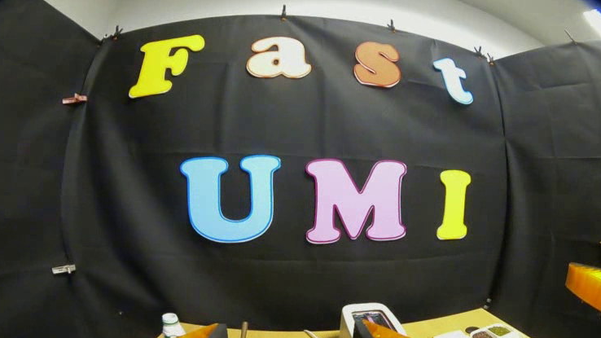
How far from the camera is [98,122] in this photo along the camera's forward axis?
0.782 meters

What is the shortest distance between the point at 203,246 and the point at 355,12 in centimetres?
130.3

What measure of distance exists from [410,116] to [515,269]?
90.5 cm

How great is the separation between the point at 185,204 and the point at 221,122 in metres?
0.333

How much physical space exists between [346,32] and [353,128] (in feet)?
1.693

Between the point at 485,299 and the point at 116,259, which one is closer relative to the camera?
the point at 116,259

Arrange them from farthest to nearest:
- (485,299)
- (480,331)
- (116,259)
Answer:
(485,299) → (116,259) → (480,331)

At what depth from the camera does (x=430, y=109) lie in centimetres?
97.1

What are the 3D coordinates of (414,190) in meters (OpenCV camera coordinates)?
(0.417, 0.077, 0.906)

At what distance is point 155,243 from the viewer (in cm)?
75.8

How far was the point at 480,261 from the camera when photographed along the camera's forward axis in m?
0.891

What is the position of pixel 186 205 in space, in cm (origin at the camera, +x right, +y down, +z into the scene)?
(-37.4, 12.7, 80.4)

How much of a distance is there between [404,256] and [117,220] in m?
1.042

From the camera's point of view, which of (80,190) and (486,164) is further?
(486,164)

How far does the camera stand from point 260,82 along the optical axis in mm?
901

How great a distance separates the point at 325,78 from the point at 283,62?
17.0cm

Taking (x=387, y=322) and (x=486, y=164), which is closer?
(x=387, y=322)

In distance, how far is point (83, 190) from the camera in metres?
0.730

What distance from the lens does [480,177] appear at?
94.5 centimetres

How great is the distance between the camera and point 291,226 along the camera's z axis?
847 mm

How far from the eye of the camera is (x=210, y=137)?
850mm

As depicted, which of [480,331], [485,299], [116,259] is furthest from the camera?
[485,299]

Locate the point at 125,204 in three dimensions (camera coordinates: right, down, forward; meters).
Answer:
(-0.601, 0.116, 0.759)
